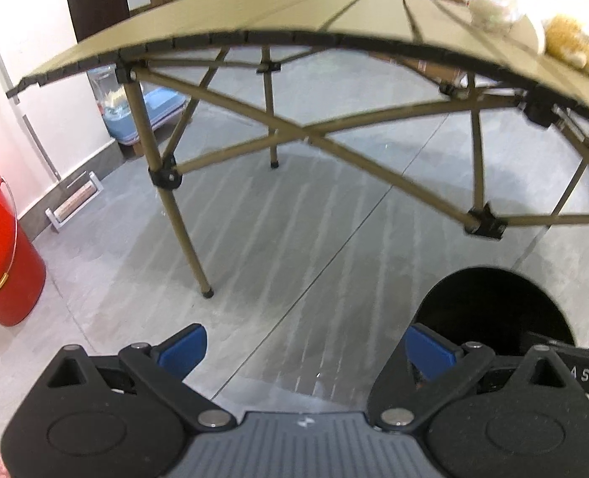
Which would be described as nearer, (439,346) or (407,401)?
(407,401)

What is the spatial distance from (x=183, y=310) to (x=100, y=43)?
19.60 inches

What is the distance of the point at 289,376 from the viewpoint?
0.502 metres

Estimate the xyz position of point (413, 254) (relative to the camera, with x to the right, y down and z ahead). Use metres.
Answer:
(0.261, 0.034, 0.652)

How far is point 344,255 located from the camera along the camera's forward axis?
66.0 cm

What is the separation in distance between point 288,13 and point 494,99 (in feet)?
0.597

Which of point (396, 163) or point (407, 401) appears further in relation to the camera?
point (396, 163)

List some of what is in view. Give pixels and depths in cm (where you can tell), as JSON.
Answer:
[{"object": "white plush", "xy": [494, 3]}, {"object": "folding table", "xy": [266, 16], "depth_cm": 20.2}, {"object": "yellow plush", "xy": [573, 43]}]

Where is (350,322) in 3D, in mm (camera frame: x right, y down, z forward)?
(103, 154, 561)

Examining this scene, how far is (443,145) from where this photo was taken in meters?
0.933

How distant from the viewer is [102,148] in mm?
846

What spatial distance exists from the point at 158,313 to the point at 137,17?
1.863 feet

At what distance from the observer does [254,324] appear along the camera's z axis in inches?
22.32

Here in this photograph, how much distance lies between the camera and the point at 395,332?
541 millimetres

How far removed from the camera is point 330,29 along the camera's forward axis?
0.518ft

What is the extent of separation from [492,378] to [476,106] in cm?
22.5

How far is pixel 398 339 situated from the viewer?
1.745 ft

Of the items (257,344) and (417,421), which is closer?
(417,421)
